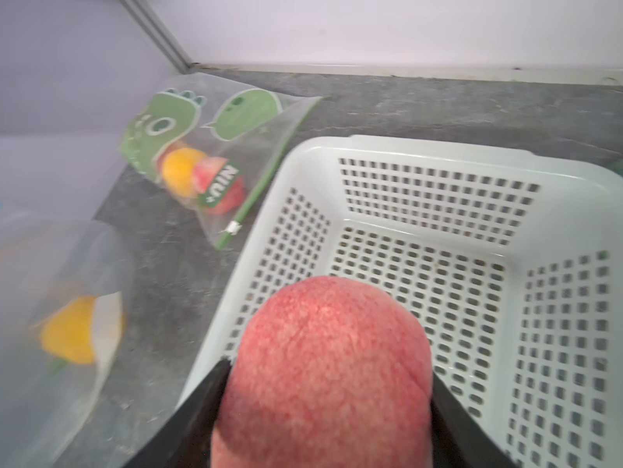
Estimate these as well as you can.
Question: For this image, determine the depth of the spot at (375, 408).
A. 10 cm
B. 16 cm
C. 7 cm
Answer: C

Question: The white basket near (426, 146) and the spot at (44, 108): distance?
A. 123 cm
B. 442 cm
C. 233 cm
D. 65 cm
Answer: D

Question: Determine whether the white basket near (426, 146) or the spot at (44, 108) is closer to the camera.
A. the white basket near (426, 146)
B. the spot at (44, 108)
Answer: A

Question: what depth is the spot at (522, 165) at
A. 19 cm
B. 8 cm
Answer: A

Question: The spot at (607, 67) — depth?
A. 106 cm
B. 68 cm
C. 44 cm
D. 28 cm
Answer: D

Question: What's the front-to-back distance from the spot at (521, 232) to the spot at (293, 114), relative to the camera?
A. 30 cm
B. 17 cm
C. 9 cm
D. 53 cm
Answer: B

